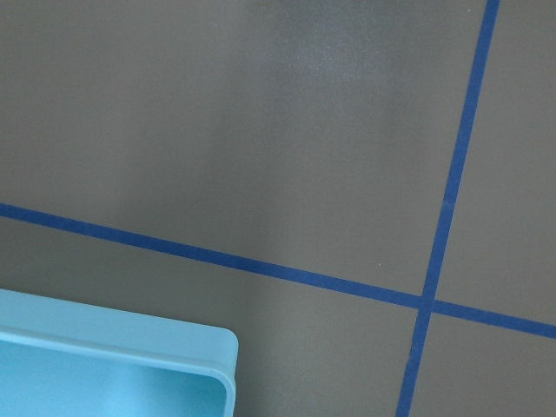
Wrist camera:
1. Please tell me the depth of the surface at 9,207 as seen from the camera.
31.5cm.
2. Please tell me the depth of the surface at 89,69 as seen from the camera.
31.4cm.
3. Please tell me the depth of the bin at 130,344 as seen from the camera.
22.8cm.
